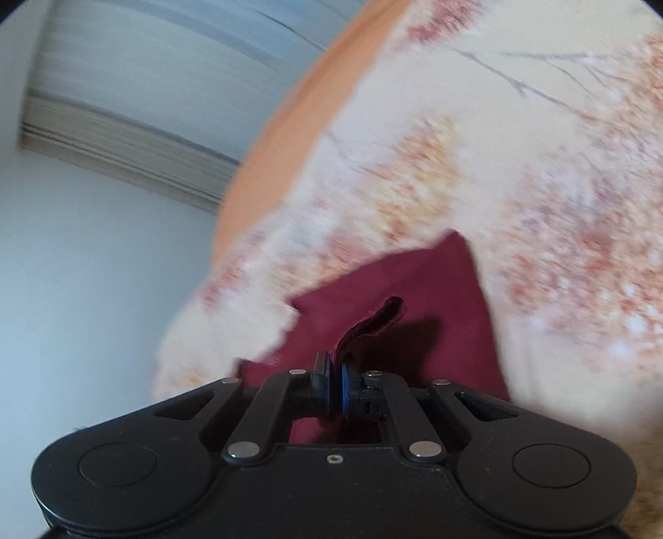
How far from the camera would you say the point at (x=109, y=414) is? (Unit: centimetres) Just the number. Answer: 115.4
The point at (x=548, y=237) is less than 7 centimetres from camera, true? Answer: Nope.
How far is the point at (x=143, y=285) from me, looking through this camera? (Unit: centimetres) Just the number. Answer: 170.6
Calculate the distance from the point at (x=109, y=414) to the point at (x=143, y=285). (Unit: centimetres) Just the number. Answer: 85.4
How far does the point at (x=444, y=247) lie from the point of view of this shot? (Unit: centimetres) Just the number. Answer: 19.9
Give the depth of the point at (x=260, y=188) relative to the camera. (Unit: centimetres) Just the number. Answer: 82.7
